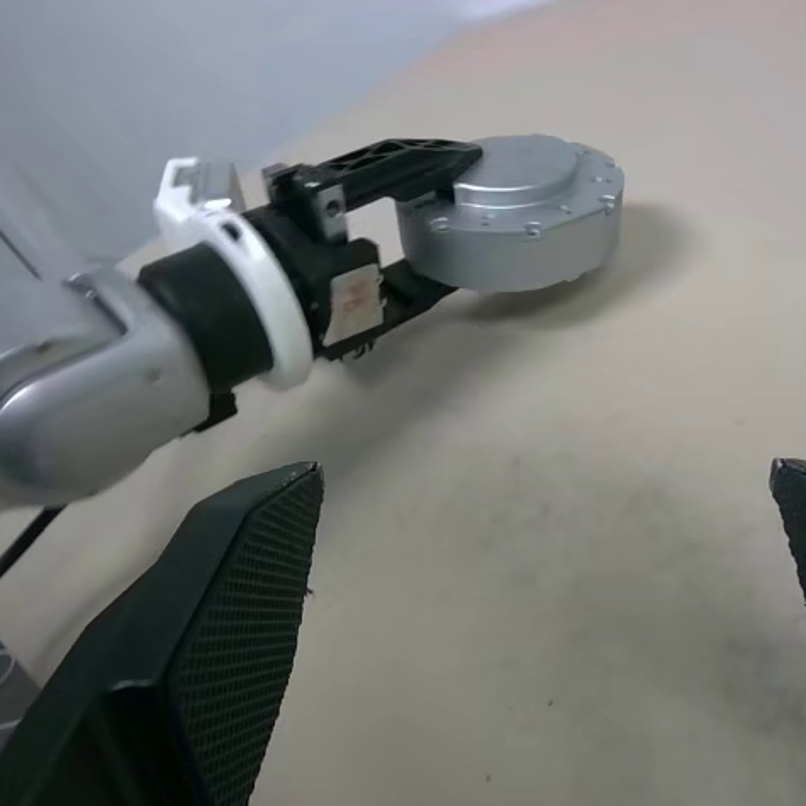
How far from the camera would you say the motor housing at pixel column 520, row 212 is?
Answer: The motor housing at pixel column 520, row 212 sits about 246mm away.
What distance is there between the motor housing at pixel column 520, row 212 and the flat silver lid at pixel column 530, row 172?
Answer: About 20mm.
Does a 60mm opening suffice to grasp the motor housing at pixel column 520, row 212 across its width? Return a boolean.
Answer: false
